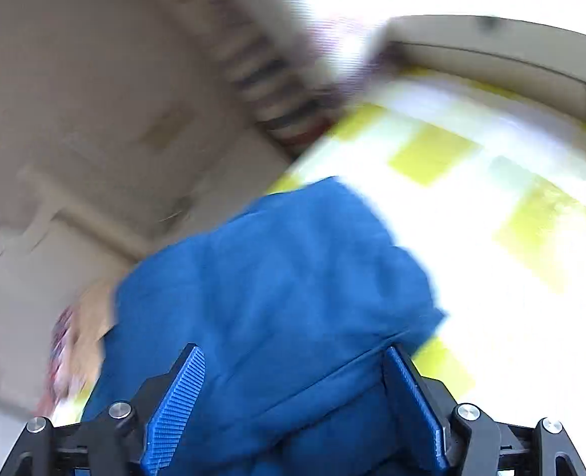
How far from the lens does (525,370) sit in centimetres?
10.1

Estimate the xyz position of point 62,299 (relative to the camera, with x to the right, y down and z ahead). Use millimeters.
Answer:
(-941, 219, 992)

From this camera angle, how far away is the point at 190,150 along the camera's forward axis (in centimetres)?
94.8

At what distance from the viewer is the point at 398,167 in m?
0.215

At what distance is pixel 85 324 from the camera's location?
858 millimetres

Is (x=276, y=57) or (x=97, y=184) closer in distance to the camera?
(x=276, y=57)

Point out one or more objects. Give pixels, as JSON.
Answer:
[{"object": "bunched sleeve", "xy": [281, 291]}]

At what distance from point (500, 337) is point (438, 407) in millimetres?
78

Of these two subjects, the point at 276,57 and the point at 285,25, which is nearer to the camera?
the point at 285,25

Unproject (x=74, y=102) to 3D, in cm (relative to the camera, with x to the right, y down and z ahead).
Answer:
(-66.9, -44.4, 71.9)

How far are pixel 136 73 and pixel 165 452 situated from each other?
3.271 ft

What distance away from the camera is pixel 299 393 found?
99 millimetres

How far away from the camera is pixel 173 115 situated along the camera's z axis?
874 millimetres

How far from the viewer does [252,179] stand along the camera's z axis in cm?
70.8

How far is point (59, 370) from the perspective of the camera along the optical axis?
739mm

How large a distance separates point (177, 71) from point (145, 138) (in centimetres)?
23.5

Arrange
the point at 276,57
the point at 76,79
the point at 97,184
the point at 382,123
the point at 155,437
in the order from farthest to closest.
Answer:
the point at 97,184 > the point at 76,79 > the point at 276,57 > the point at 382,123 > the point at 155,437

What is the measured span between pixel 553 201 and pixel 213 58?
95.3cm
